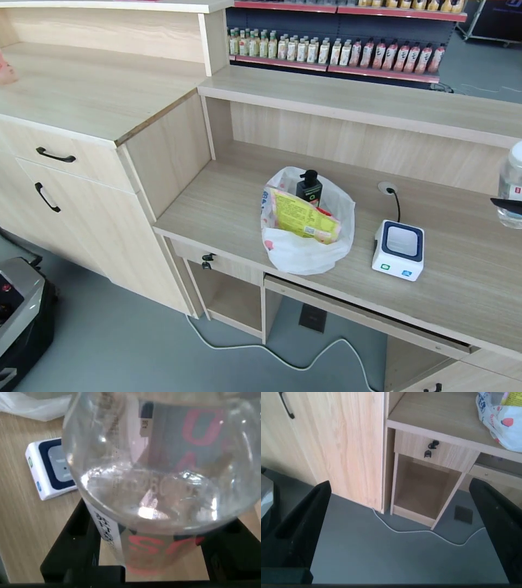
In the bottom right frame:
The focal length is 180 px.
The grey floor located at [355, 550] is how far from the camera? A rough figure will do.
100 cm
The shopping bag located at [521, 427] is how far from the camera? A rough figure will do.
48 cm
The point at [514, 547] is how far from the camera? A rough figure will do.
9 cm
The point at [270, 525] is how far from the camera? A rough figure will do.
91 cm
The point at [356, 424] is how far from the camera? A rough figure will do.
65 cm
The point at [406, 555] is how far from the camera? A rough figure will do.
101 cm
